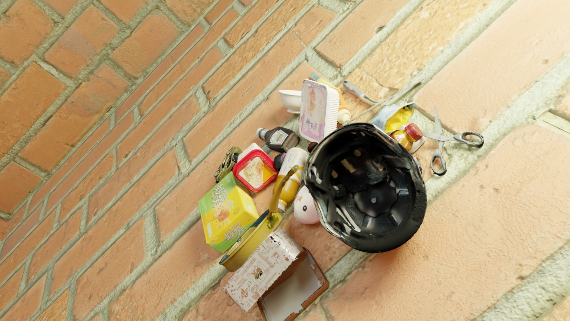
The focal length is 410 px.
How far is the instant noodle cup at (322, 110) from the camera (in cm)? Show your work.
Edge pixels: (322, 83), (315, 141)
Real span ≈ 16.7 cm
Apparent span = √((322 − 315)² + (141 − 83)²) = 58 px
Distance = focal length × real span ÷ apparent span = 410 × 16.7 ÷ 58 = 118.1 cm
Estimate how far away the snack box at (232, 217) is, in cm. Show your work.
Edge pixels: (205, 239), (251, 196)
Real span ≈ 19.2 cm
Apparent span = √((251 − 205)² + (239 − 196)²) = 63 px
Distance = focal length × real span ÷ apparent span = 410 × 19.2 ÷ 63 = 125.0 cm
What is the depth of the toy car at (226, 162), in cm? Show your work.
Edge pixels: (238, 147), (216, 183)
Real span ≈ 14.1 cm
Apparent span = √((238 − 216)² + (183 − 147)²) = 42 px
Distance = focal length × real span ÷ apparent span = 410 × 14.1 ÷ 42 = 137.6 cm
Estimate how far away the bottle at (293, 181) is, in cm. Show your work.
Edge pixels: (300, 147), (278, 211)
Real span ≈ 18.7 cm
Apparent span = √((300 − 278)² + (211 − 147)²) = 68 px
Distance = focal length × real span ÷ apparent span = 410 × 18.7 ÷ 68 = 112.8 cm
